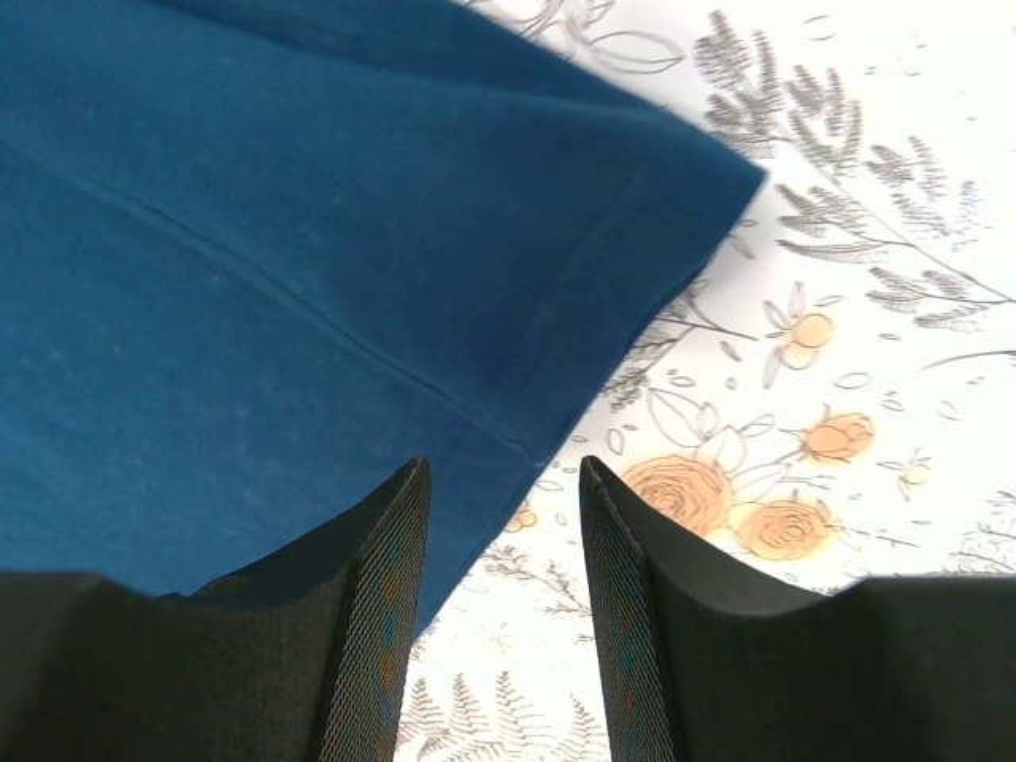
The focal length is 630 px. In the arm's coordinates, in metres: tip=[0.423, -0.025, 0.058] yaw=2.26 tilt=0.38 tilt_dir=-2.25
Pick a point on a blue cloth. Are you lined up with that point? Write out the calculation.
Blue cloth: pixel (323, 242)
Going straight down, the gripper lands at: (516, 381)
Gap right in the image ≈ -0.053 m
Gap up in the image ≈ 0.041 m
Image right, in the arm's axes = (cos(yaw), sin(yaw)) = (cos(2.26), sin(2.26)) = (-0.636, 0.772)
Image up, in the arm's axes = (-sin(yaw), cos(yaw)) = (-0.772, -0.636)
Move = gap right * image right + gap up * image up = -0.053 * (-0.636, 0.772) + 0.041 * (-0.772, -0.636) = (0.002, -0.067) m
Target = tip + move = (0.423, -0.025) + (0.002, -0.067) = (0.425, -0.092) m
Distance to move = sqrt(0.002^2 + (-0.067)^2) = 0.067 m
Lined up (within 0.02 m)? 0.067 >= 0.02, so no
